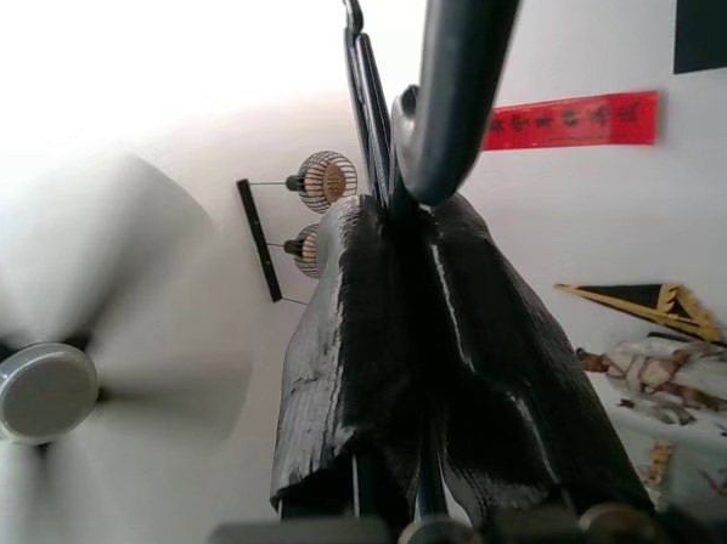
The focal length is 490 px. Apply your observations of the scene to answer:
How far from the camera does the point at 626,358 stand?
825 millimetres

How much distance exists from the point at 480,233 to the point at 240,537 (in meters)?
0.05

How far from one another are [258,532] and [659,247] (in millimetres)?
886

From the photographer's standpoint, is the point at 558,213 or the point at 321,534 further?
the point at 558,213

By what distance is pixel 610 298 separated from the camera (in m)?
0.83

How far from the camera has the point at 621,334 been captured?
32.62 inches

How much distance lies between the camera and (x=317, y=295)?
6.9 cm

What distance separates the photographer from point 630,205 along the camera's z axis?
800 mm

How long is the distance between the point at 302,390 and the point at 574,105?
86.9cm

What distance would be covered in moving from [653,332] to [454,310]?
2.904 feet

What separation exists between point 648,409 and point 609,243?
0.928 feet

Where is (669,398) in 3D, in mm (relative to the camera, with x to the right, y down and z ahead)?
(496, 206, 801)

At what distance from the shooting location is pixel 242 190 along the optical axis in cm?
104.9

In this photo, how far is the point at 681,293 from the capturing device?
78.6 cm

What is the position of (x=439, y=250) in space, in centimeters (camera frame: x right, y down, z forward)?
(1.1, -0.3, 6.9)

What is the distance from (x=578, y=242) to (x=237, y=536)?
0.88m

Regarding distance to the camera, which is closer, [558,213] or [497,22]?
[497,22]

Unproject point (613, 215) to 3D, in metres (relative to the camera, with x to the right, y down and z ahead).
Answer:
(0.415, -0.094, 0.813)

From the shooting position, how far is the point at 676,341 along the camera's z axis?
2.601 ft

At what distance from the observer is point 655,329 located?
2.644 feet
